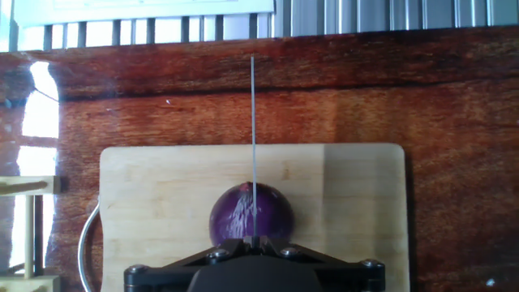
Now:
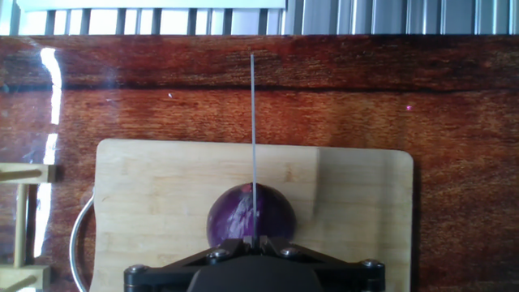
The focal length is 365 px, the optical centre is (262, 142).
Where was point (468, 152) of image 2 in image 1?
[456, 141]
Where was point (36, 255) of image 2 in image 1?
[44, 266]
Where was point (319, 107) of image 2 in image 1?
[311, 105]
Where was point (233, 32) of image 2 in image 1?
[225, 38]
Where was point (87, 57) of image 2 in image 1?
[85, 70]
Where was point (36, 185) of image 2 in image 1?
[41, 196]
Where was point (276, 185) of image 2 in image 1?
[273, 183]
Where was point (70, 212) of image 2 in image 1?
[77, 221]
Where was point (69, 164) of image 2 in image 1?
[73, 174]
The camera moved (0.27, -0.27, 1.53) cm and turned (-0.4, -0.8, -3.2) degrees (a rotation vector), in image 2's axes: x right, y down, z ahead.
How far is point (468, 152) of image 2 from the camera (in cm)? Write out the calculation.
Same point in image 1: (456, 141)
Lens distortion: small
With the camera's turn undone = (456, 141) rotated by (0.4, 0.8, 3.2) degrees = (462, 149)
Parallax in x = 462 - 468 = -6 px, too small to triangulate
Depth ≈ 40.8 cm
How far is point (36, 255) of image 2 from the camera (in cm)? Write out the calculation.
Same point in image 1: (44, 266)
Lens distortion: small
With the camera's turn undone = (44, 266) rotated by (0.4, 0.8, 3.2) degrees = (45, 250)
Parallax in x = 45 - 36 = 9 px, too small to triangulate
Depth ≈ 40.1 cm
